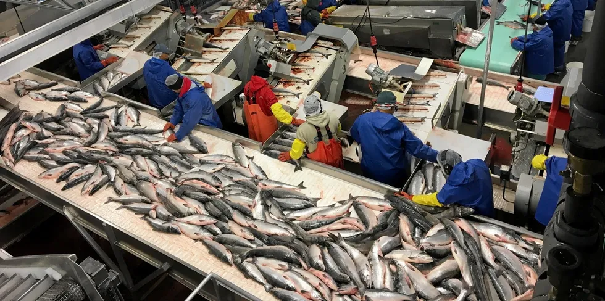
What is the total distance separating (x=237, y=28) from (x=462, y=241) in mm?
5700

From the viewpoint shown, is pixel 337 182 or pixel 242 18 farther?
pixel 242 18

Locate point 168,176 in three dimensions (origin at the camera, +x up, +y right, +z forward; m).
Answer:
(-0.29, -1.50, 4.97)

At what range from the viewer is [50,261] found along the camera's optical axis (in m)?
3.86

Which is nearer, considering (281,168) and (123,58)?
(281,168)

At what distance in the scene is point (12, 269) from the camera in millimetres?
4090

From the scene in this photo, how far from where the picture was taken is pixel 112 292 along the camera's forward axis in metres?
4.02

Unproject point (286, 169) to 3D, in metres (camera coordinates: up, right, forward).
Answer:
(-0.21, -0.18, 4.85)

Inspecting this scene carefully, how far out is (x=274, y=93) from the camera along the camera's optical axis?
6168 millimetres

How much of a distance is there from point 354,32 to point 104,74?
4.32 metres

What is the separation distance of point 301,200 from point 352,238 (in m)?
0.73

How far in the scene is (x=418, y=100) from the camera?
5656 mm

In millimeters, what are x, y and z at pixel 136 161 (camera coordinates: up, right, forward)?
(-134, -1939, 5207)

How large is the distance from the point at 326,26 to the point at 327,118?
2450 millimetres

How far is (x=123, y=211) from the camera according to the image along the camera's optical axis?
4656 millimetres

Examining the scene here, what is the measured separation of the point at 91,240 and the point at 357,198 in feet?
9.77

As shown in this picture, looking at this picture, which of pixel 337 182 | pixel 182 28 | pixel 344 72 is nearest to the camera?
pixel 337 182

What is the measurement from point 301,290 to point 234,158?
6.60ft

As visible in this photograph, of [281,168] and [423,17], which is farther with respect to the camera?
[423,17]

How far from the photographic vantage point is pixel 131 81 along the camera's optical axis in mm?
7191

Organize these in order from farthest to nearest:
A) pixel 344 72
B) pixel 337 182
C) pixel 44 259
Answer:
pixel 344 72, pixel 337 182, pixel 44 259

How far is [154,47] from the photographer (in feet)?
26.9

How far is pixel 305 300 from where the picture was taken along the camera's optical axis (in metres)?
3.43
